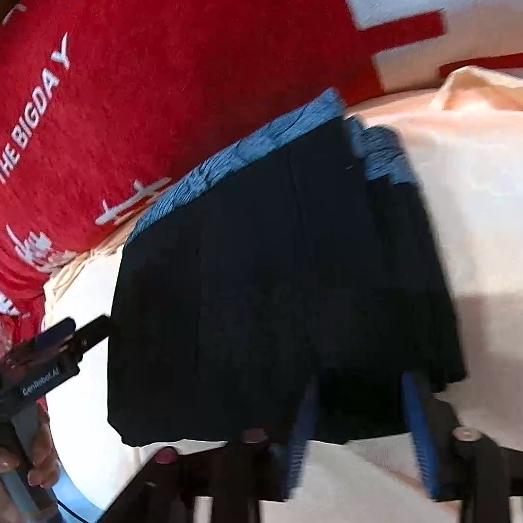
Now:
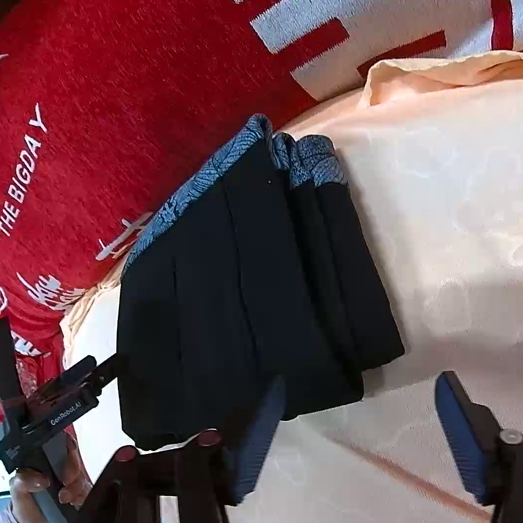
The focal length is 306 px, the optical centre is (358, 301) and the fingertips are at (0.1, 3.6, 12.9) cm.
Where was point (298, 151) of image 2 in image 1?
[372, 140]
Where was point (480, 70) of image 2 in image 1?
out of view
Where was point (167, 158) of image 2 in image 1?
[205, 119]
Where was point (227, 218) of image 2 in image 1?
[291, 195]
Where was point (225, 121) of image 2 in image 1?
[285, 91]
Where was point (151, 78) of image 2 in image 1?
[214, 22]
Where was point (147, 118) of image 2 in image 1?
[195, 66]
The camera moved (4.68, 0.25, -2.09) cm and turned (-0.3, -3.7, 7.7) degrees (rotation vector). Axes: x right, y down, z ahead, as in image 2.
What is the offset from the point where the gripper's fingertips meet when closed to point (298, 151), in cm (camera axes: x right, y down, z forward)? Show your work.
In image 1: (372, 140)
Lens distortion: too large to triangulate
Depth by eye ≈ 18.7 cm
Right of the camera ≈ -4.1 cm
Down from the camera ≈ -10.2 cm
From the fingertips = (right, down, depth) - fingertips = (-4.1, -10.2, 18.7) - (0.1, 3.6, 12.9) = (-4.2, -13.8, 5.8) cm
Would the fingertips close on that exact spot? no
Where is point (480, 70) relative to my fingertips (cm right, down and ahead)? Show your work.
In image 1: out of view, so can't triangulate
Depth by eye ≈ 16.7 cm
Right of the camera ≈ 9.1 cm
Down from the camera ≈ -17.4 cm
From the fingertips = (right, down, depth) - fingertips = (9.1, -17.4, 16.7) - (0.1, 3.6, 12.9) = (9.0, -21.0, 3.8) cm
Would the fingertips close on that exact spot? no
